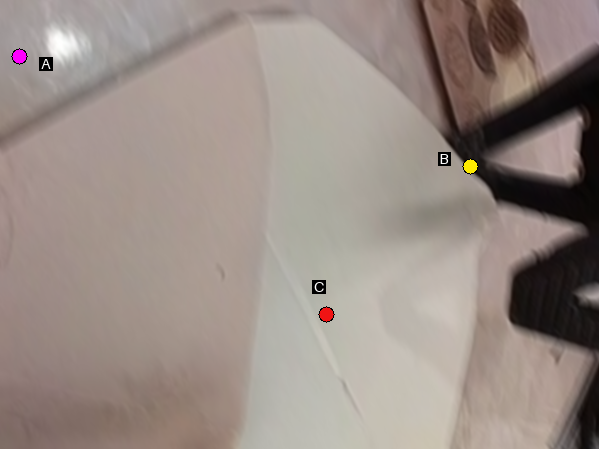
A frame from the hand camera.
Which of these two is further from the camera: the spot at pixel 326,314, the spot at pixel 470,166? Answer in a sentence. The farther one is the spot at pixel 470,166.
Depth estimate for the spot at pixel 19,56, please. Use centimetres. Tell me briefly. Somewhere near 8.3 centimetres.
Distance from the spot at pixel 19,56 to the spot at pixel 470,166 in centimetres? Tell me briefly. ~14.8 centimetres
